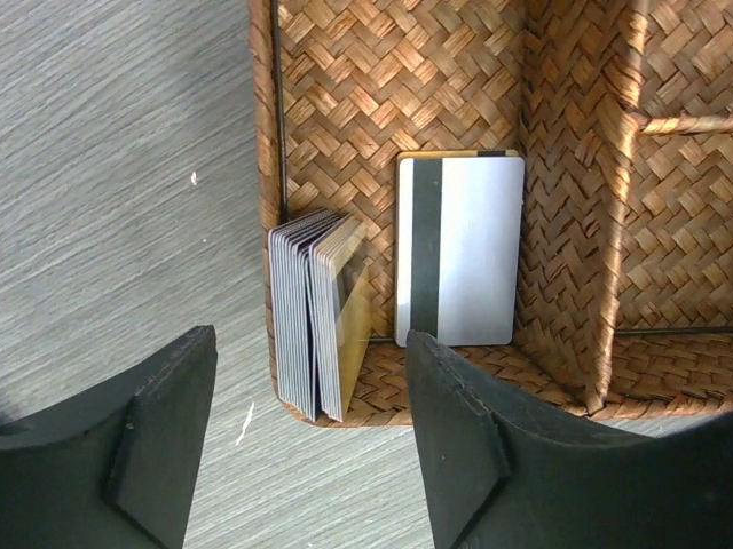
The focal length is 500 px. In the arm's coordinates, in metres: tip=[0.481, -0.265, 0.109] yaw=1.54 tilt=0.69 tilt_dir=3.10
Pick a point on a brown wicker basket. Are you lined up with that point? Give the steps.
Brown wicker basket: pixel (565, 149)
Where the gripper would land, going straight down: (306, 333)
Offset right in the image ~ 0.092 m
Offset up in the image ~ 0.058 m
Image right, in the arm's axes = (cos(yaw), sin(yaw)) = (cos(1.54), sin(1.54)) = (0.031, 1.000)
Image up, in the arm's axes = (-sin(yaw), cos(yaw)) = (-1.000, 0.031)
Move = offset right * image right + offset up * image up = 0.092 * (0.031, 1.000) + 0.058 * (-1.000, 0.031) = (-0.055, 0.094) m
Target = tip + move = (0.481, -0.265) + (-0.055, 0.094) = (0.426, -0.171) m
Length of the move = sqrt((-0.055)**2 + 0.094**2) = 0.109 m
Lined up (within 0.02 m)? 0.109 >= 0.02, so no
